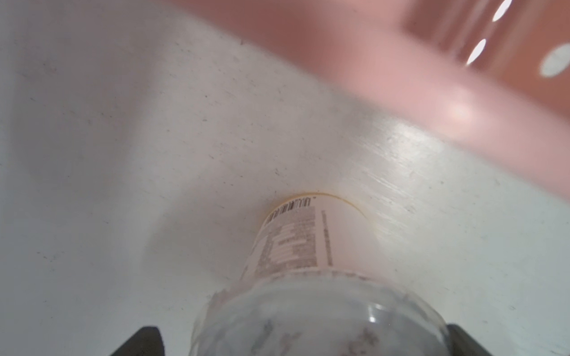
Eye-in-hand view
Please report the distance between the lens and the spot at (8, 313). 6.3 inches
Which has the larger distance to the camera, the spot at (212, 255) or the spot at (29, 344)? the spot at (29, 344)
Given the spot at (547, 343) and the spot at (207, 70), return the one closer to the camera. the spot at (207, 70)
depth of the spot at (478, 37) 3.8 inches
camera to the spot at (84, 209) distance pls 5.2 inches
